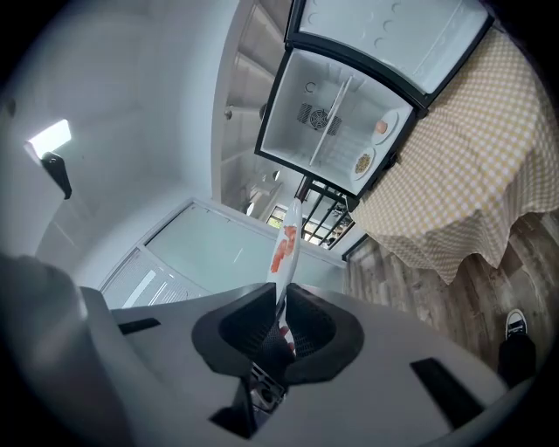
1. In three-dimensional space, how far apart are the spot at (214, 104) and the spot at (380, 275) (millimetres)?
2349
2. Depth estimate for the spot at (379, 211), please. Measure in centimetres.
38.7
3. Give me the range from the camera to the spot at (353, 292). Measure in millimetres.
1239
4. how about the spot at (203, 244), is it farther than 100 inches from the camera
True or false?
False.
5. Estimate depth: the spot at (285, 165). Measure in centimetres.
48.5
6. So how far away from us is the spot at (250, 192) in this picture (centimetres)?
493.4
